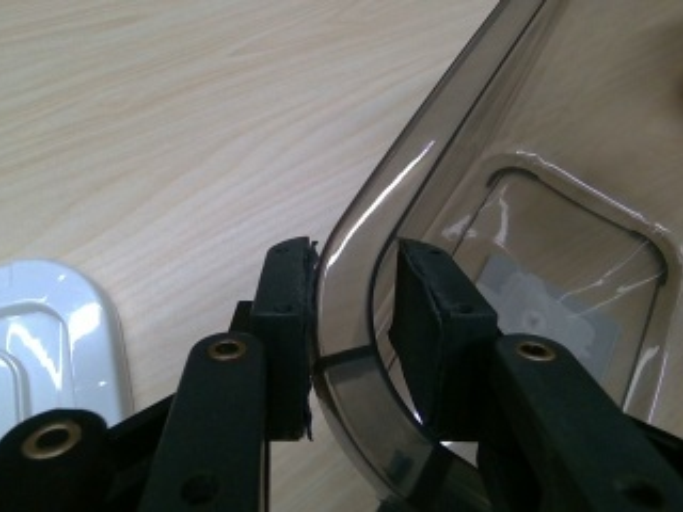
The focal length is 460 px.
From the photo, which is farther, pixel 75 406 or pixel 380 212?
pixel 75 406

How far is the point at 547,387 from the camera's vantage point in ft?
0.21

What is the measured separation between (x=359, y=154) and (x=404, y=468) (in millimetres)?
215

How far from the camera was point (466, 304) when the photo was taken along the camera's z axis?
79mm

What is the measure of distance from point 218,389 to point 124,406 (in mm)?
145

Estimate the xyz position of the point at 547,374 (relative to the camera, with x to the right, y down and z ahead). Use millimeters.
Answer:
(28, 16, 66)

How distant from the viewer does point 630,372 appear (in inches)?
8.99

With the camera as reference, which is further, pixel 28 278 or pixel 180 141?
pixel 180 141

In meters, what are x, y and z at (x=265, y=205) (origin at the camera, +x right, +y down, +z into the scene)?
(-0.040, -0.026, 0.239)

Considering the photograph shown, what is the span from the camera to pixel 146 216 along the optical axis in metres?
0.23

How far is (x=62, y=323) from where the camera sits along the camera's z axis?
188 mm

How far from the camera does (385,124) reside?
277mm

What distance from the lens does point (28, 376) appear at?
181 millimetres

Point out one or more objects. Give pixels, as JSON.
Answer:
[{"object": "clear bin", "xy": [504, 214]}]

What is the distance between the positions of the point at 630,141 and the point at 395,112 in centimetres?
15.2

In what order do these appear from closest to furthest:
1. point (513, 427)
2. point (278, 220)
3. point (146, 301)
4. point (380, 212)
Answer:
point (513, 427) < point (380, 212) < point (146, 301) < point (278, 220)

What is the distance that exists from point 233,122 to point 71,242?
10.7cm

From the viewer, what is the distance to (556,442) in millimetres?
52
